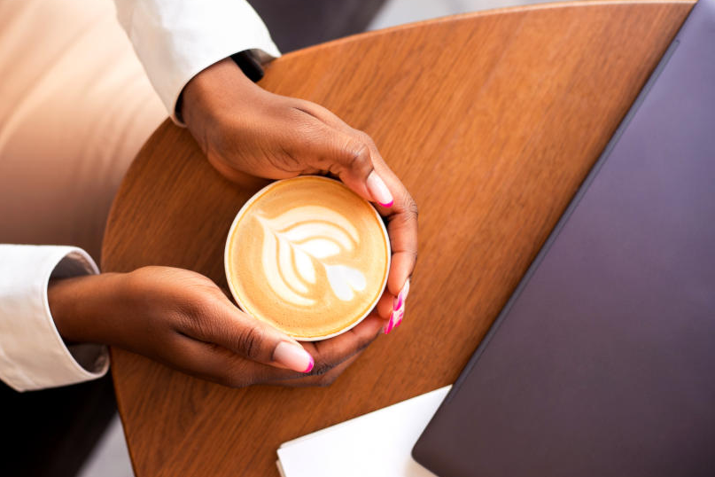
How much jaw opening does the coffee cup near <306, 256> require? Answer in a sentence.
Measured across, the coffee cup near <306, 256> comes to 0.103 m.
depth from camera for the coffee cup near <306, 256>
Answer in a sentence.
The depth of the coffee cup near <306, 256> is 0.427 m.
